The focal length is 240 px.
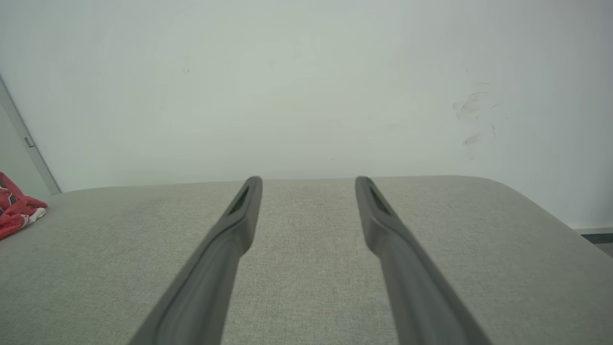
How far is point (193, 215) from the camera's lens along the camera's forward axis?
1.295 ft

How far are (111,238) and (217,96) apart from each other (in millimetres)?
432

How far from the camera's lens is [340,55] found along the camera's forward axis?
573 millimetres

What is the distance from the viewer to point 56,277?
28.6cm

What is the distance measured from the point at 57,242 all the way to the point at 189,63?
0.492 metres

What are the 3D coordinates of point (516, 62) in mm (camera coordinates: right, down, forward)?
(503, -258, 536)

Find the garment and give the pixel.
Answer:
[17, 211]

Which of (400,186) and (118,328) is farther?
(400,186)

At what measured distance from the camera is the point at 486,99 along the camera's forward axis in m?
0.576

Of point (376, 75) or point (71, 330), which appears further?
point (376, 75)

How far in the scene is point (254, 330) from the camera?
0.216 m

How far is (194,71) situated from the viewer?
0.625 metres

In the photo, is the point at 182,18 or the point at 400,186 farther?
the point at 182,18

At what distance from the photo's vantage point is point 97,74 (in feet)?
2.151

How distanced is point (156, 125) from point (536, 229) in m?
0.901

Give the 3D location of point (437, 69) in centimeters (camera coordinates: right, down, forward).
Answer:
(31.7, -24.6, 56.1)

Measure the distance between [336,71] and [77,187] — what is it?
1.018 m

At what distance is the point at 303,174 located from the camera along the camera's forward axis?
710mm
